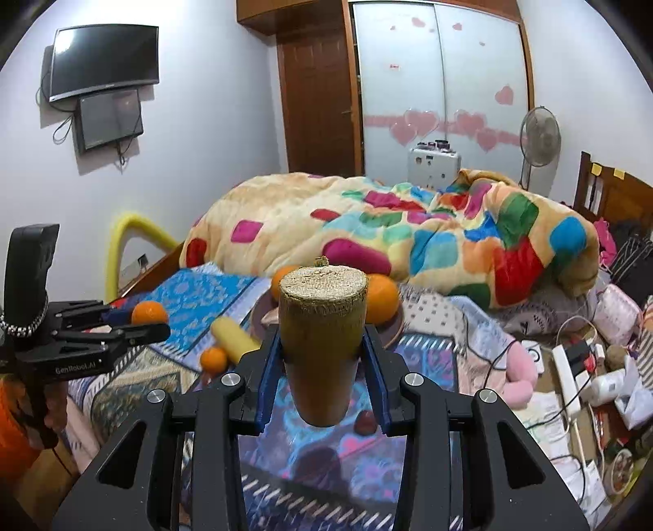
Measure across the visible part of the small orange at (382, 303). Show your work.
True span ≈ 5.7 cm
Edge pixels: (382, 323), (384, 275)
Span in the image = √((384 − 382)² + (323 − 275)²) = 48 px
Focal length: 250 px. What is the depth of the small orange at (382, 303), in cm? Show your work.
Depth = focal length × true span ÷ span in the image = 250 × 5.7 ÷ 48 = 29.7 cm
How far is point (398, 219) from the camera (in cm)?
68.4
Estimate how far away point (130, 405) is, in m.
0.205
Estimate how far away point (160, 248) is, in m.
1.351
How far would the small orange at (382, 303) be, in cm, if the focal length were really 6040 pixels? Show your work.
Depth = focal length × true span ÷ span in the image = 6040 × 5.7 ÷ 48 = 717.2 cm
